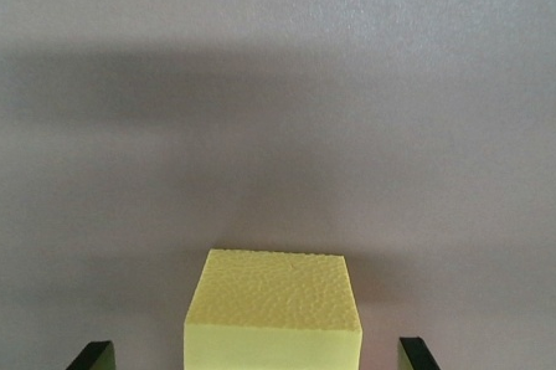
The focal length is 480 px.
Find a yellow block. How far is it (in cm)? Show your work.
Position in the image: (273, 333)
Opposite edges: (184, 359), (358, 359)
Span in pixels = 358 - 184 = 174 px
Real span ≈ 5.9 cm
Distance from the camera = focal length * real span / span in pixels = 480 * 5.9 / 174 = 16.3 cm
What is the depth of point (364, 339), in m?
0.226
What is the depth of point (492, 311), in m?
0.221
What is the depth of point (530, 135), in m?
0.198
